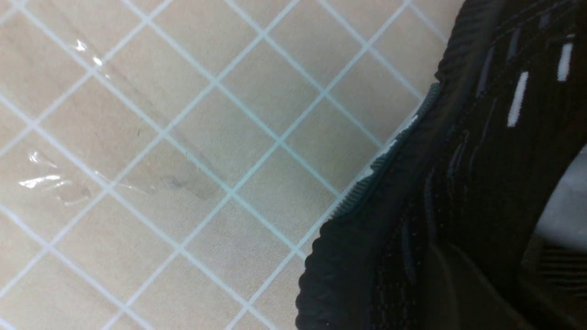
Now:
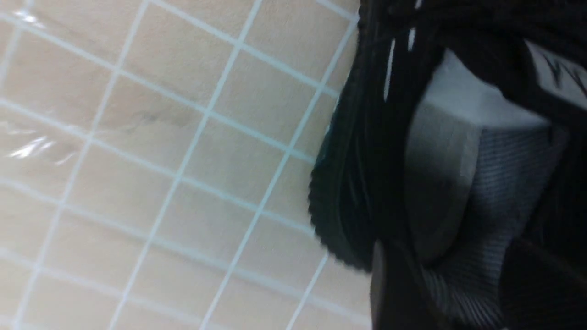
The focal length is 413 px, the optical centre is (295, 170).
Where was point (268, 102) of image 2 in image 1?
[289, 200]
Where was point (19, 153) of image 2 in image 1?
[30, 182]
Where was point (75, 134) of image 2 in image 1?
[97, 180]
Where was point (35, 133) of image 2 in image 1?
[57, 168]
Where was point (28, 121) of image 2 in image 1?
[56, 155]
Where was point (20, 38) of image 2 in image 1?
[86, 82]
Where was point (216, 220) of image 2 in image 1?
[203, 304]
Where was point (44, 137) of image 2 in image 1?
[63, 175]
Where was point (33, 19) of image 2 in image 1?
[103, 68]
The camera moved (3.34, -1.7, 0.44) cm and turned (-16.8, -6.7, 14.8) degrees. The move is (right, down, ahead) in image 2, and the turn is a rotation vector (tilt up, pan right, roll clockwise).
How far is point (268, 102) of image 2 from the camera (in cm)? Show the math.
Match in image 1: (289, 200)
Lens distortion: small
Without the rotation = (289, 200) rotated by (16.8, 6.7, -14.8) degrees = (330, 73)
Disparity in x = 330 - 268 = 62 px
Pixels from centre = 330 - 295 = 35 px
Depth = (focal length × move right - pixels from centre × move ahead) / disparity = (413 × 3.34 - 35 × 0.44) / 62 = (1379.42 - 15.4) / 62 = 1364.02 / 62 = 22.0 cm
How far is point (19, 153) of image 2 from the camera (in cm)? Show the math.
Match in image 1: (30, 182)
Lens distortion: small
Without the rotation = (30, 182) rotated by (16.8, 6.7, -14.8) degrees = (87, 122)
Disparity in x = 87 - 19 = 68 px
Pixels from centre = 87 - 295 = -208 px
Depth = (focal length × move right - pixels from centre × move ahead) / disparity = (413 × 3.34 - (-208) × 0.44) / 68 = (1379.42 - (-91.52)) / 68 = 1470.94 / 68 = 21.6 cm
